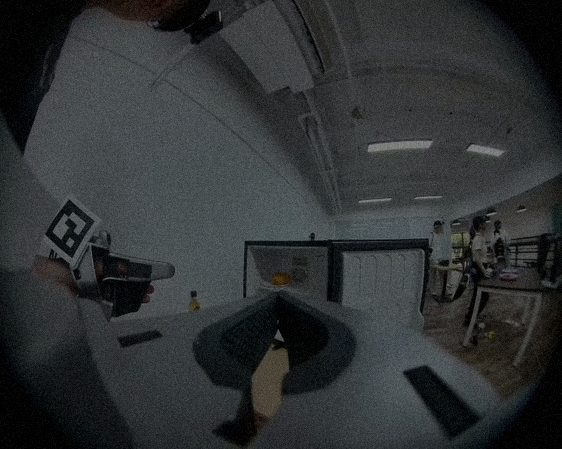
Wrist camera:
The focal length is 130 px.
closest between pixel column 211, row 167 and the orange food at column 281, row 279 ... the orange food at column 281, row 279
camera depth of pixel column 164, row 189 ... 19.7in
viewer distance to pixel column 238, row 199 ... 37.4in
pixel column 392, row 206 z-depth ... 155.3in
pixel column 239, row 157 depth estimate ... 37.7in
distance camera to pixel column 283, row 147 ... 65.6in
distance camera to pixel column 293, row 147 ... 78.7in
